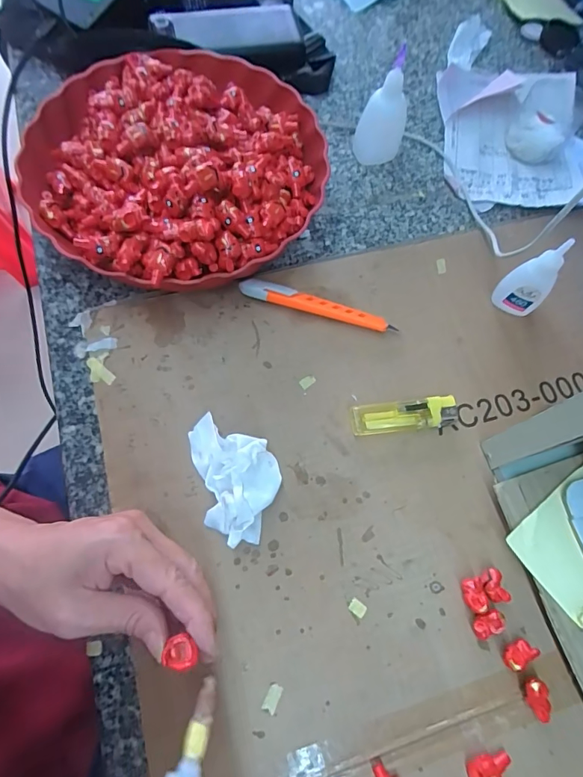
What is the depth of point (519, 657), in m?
0.27
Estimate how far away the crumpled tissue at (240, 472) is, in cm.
30.2
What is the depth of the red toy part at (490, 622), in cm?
28.4
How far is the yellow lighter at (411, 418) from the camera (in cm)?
33.3
